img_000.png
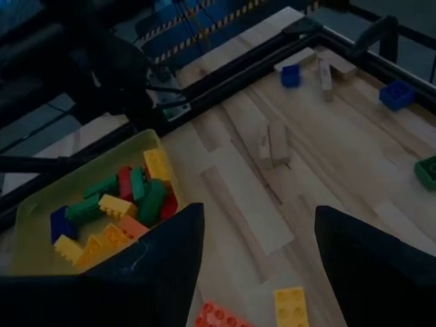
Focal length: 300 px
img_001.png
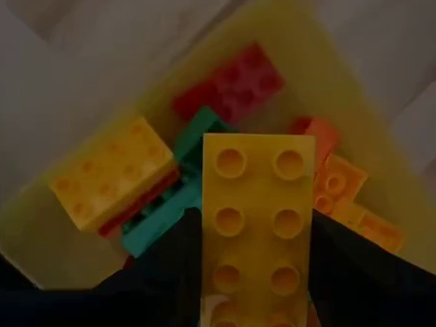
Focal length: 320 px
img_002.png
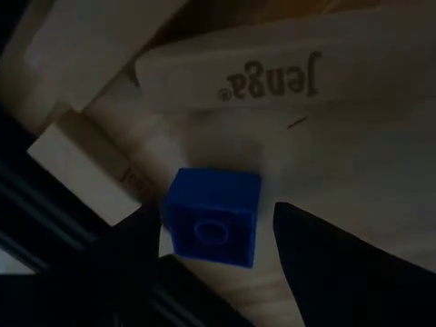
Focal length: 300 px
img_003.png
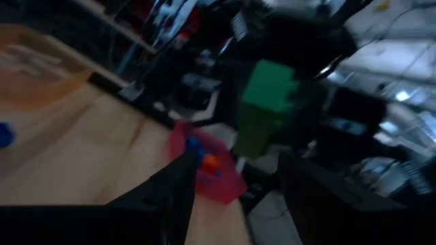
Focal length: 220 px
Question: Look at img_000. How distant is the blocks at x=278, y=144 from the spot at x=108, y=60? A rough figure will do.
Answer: about 0.28m

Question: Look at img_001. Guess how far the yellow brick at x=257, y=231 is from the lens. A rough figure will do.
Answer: about 0.08m

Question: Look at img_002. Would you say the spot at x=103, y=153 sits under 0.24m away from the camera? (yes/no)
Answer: yes

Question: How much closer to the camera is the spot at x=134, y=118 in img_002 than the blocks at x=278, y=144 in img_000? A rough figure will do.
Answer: 0.33m

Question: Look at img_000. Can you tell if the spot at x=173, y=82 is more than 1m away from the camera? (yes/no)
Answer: no

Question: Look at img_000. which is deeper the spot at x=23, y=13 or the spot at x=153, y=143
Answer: the spot at x=23, y=13

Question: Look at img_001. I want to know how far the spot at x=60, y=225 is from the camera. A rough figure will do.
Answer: about 0.22m

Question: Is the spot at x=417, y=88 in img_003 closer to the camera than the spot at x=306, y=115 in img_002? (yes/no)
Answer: no

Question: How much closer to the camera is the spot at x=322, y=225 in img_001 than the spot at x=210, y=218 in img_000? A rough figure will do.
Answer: 0.33m

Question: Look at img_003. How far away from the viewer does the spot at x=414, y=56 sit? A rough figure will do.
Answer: about 3.24m

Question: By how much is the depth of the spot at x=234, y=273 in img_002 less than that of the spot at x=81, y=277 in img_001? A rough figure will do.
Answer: 0.07m

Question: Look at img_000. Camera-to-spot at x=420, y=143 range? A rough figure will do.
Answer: about 0.37m

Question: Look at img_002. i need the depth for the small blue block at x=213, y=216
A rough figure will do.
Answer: about 0.10m

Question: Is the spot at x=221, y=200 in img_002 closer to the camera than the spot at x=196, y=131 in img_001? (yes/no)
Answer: yes

